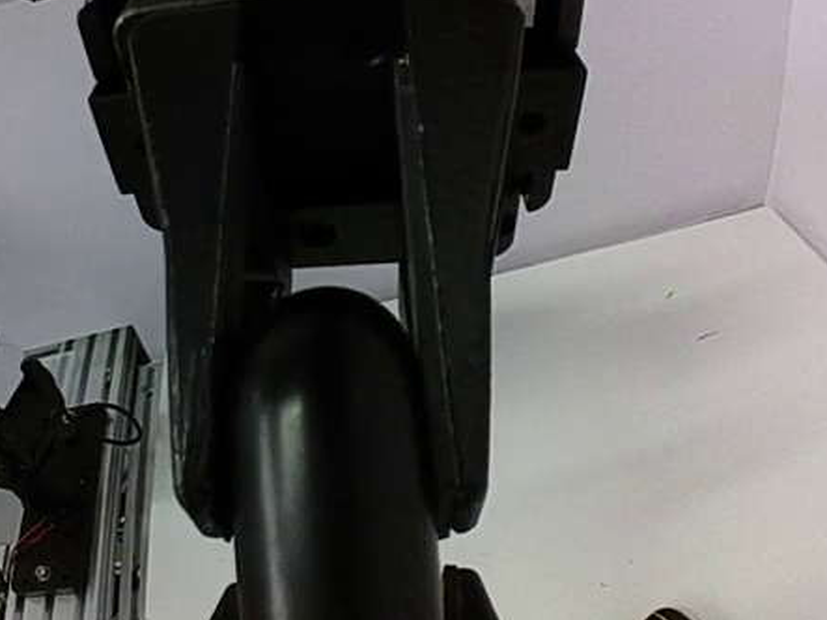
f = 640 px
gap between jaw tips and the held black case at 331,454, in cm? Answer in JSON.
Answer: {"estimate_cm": 4.1}
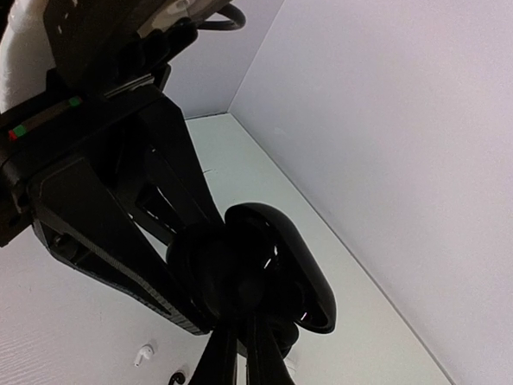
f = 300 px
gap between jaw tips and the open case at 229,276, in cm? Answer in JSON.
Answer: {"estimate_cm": 2.0}
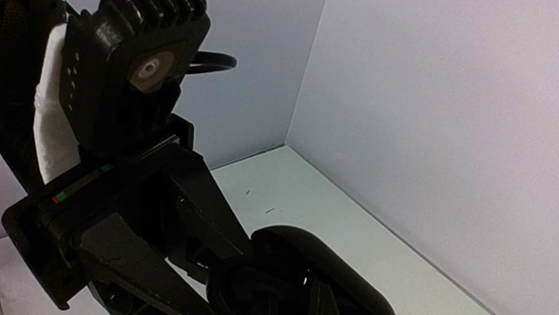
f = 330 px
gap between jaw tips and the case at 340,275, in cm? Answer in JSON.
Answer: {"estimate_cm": 2.1}
